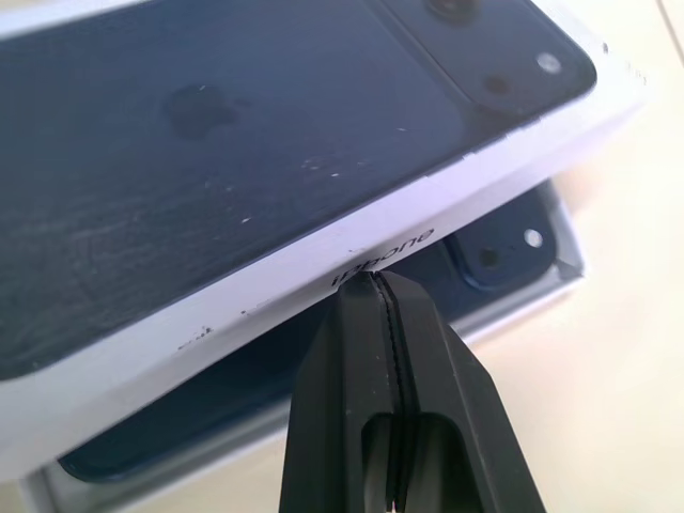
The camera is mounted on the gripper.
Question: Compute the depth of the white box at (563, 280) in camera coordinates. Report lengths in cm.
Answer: Roughly 15.0 cm from the viewpoint.

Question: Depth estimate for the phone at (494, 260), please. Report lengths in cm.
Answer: Close to 13.9 cm.

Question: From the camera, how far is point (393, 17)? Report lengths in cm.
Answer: Roughly 11.3 cm from the viewpoint.

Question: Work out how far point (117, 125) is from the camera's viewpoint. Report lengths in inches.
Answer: 3.7 in, roughly.

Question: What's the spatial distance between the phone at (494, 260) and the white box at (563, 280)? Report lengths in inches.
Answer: Roughly 1.3 in in a straight line.

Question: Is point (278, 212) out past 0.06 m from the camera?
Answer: Yes.

